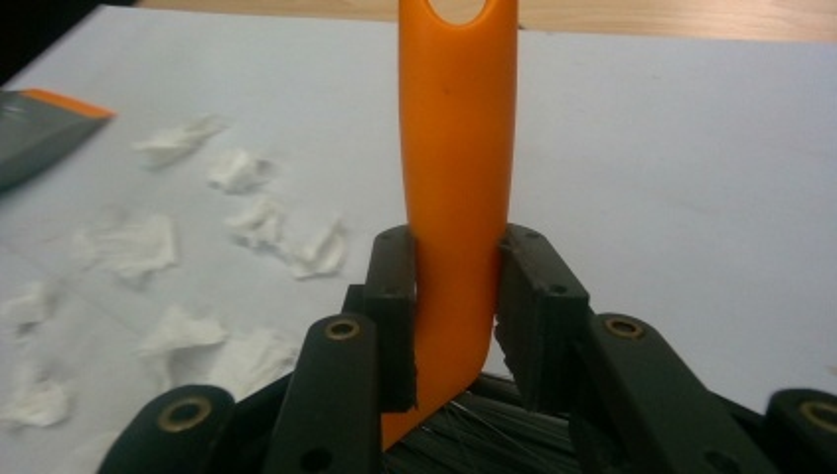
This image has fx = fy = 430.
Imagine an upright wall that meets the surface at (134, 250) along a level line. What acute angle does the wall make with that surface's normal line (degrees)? 4
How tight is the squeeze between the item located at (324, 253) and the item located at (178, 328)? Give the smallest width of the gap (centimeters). 5
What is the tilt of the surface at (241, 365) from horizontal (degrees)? 3
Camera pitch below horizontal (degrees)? 54
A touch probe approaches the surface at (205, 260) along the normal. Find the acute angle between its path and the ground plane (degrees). 90
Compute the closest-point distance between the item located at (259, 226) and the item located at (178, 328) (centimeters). 5
